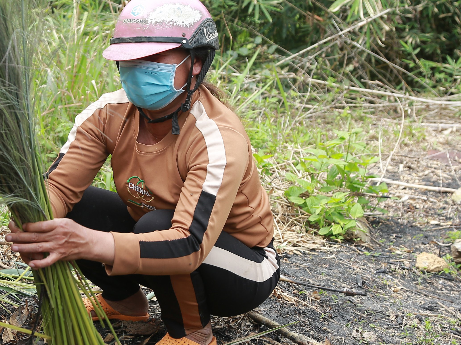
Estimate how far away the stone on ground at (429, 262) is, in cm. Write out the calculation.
Endpoints: (416, 259), (447, 267)
True size ≈ 16.1 cm
Apparent size = sqrt((447 - 416)^2 + (267 - 259)^2) = 32 px
Focal length ≈ 630 px
Depth = focal length * true size / apparent size = 630 * 16.1 / 32 = 317.0 cm
